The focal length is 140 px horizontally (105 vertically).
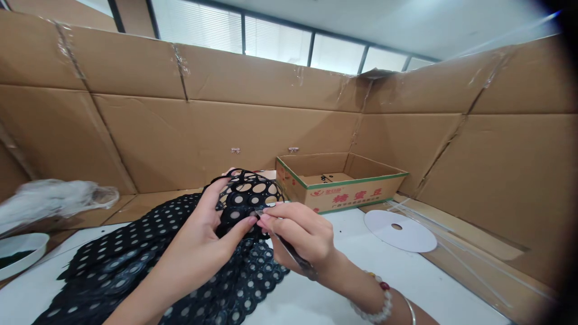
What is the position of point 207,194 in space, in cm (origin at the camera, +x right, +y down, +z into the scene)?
(-8.1, 4.9, 15.7)

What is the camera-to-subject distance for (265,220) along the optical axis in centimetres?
15.3

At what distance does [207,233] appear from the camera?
139 millimetres

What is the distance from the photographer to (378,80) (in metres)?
0.585

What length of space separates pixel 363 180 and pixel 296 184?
214 millimetres

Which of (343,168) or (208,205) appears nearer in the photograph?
(208,205)

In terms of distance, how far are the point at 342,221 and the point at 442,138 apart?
0.452 m

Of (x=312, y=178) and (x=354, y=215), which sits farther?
(x=312, y=178)

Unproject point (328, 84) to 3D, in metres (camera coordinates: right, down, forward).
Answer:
(0.172, -0.381, 0.551)

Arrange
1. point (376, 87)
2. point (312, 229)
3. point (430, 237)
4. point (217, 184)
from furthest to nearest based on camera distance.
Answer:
point (376, 87) → point (430, 237) → point (217, 184) → point (312, 229)

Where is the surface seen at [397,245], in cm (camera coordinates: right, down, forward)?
(30.4, 30.1, 38.4)

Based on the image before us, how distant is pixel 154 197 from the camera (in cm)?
53.8

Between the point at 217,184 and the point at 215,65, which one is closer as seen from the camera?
the point at 217,184

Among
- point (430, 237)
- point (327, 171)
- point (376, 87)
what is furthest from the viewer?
point (327, 171)

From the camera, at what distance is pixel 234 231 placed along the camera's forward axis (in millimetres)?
156

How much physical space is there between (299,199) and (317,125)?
0.419 m

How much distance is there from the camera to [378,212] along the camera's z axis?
51.5 cm

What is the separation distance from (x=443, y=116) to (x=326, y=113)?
0.358 m

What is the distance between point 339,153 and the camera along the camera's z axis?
0.746 metres

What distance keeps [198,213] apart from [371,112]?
0.748 m

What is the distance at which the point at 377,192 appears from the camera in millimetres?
516

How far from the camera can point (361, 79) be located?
0.579 meters

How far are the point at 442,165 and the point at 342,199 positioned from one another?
32.9 cm
